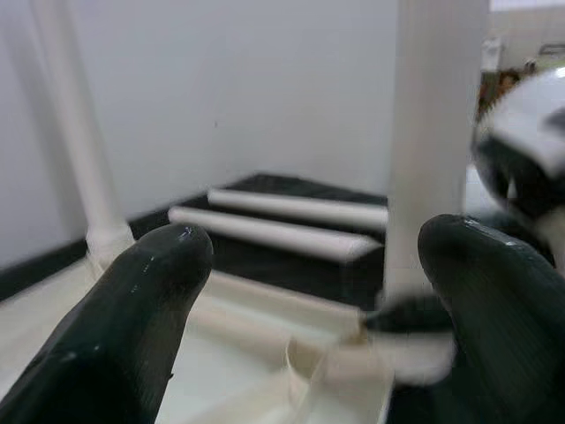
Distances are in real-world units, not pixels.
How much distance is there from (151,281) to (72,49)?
379 millimetres

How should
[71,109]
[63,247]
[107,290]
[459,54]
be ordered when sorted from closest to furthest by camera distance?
[107,290]
[459,54]
[71,109]
[63,247]

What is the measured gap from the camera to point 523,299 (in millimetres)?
64

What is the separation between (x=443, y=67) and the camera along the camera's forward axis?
0.145 m

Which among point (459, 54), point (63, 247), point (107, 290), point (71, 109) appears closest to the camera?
point (107, 290)

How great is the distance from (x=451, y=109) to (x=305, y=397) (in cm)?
22.4

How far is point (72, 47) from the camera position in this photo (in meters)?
0.352

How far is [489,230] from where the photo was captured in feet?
0.272

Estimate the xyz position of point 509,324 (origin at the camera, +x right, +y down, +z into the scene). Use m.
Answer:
(0.042, 0.021, 0.067)

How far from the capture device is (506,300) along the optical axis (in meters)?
0.069

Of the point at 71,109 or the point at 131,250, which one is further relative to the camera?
the point at 71,109

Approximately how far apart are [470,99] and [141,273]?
0.144 m

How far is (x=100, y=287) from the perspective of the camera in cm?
6.6

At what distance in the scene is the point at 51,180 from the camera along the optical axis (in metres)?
0.488

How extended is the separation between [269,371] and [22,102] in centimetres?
44.2

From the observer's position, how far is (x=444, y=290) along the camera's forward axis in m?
0.091

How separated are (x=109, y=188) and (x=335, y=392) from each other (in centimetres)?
30.1

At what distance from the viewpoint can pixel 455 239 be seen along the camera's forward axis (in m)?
0.086

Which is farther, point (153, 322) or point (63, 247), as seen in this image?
point (63, 247)

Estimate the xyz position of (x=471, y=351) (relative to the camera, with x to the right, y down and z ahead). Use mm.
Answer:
(42, 31, 80)

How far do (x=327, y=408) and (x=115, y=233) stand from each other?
0.920 feet

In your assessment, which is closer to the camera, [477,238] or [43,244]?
[477,238]

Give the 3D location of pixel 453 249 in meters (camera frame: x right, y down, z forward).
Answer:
(0.040, 0.009, 0.087)
